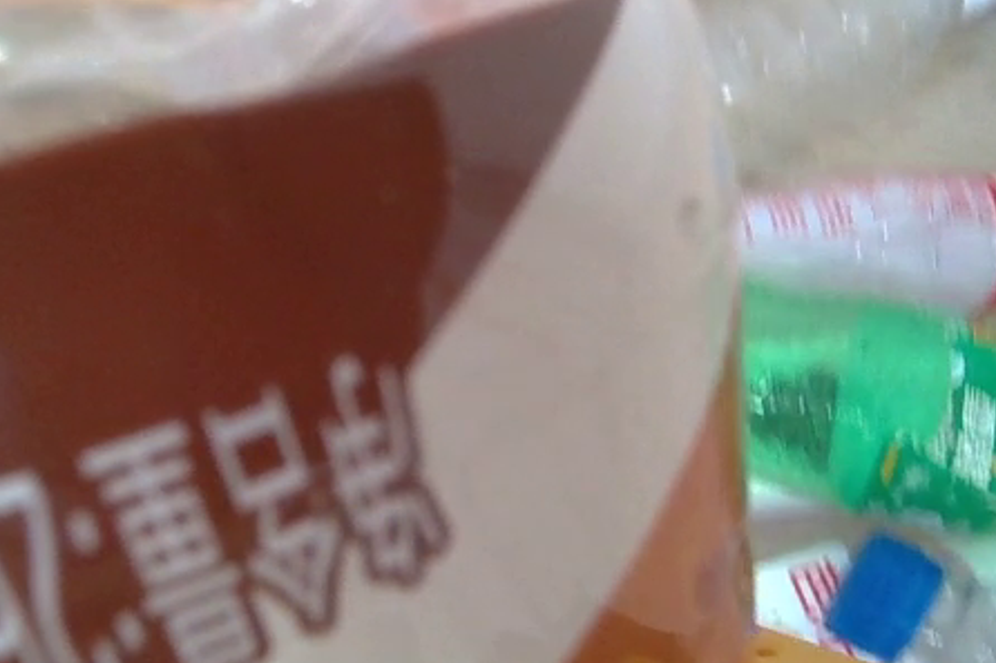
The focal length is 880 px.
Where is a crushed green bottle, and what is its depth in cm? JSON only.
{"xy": [898, 409], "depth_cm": 22.6}
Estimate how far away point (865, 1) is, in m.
0.326
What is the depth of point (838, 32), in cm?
32.7
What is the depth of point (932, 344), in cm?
23.0
